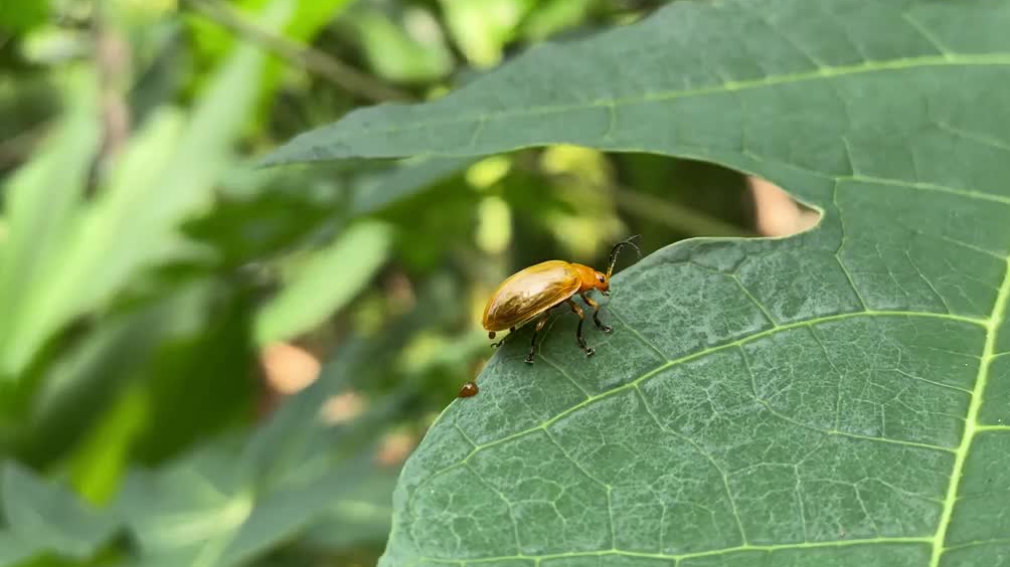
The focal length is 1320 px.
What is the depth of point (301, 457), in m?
0.251
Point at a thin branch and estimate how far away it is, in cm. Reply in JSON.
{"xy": [226, 12], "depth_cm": 25.4}
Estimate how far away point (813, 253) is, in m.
0.123
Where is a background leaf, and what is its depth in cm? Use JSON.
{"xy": [323, 284], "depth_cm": 28.8}
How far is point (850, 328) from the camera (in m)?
0.118
